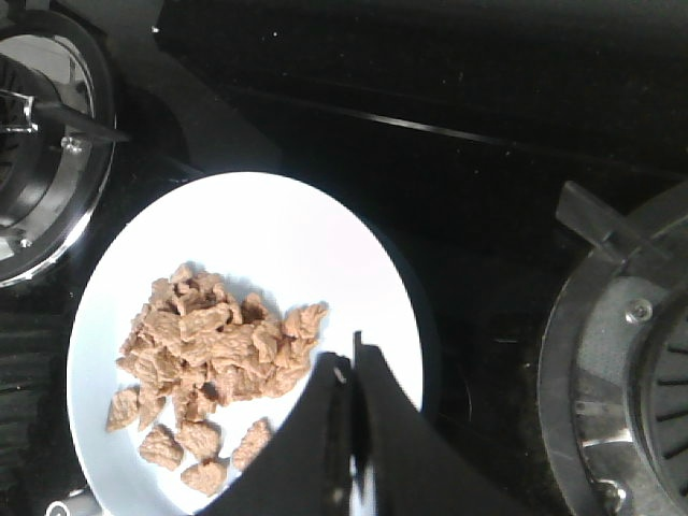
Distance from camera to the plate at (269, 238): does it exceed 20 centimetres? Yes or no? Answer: yes
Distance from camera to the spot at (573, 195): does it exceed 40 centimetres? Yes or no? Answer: no
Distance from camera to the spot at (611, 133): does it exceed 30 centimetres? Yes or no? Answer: no
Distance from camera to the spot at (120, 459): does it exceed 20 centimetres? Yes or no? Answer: yes
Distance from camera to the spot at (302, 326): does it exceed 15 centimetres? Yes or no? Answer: yes
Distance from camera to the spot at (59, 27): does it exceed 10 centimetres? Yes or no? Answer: yes
